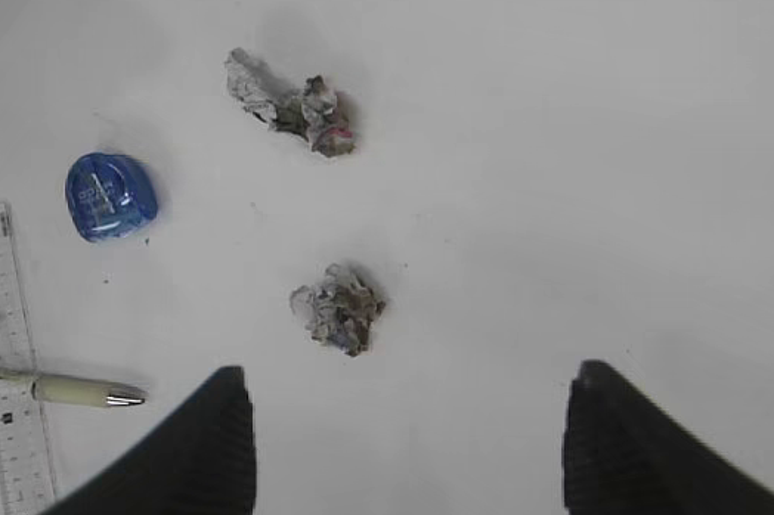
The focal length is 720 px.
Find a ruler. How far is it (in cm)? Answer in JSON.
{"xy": [0, 316], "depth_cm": 36.9}
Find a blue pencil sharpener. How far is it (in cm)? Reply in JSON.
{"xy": [108, 191], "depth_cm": 34.1}
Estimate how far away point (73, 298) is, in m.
0.367
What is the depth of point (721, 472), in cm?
8.4
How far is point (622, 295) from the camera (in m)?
0.326
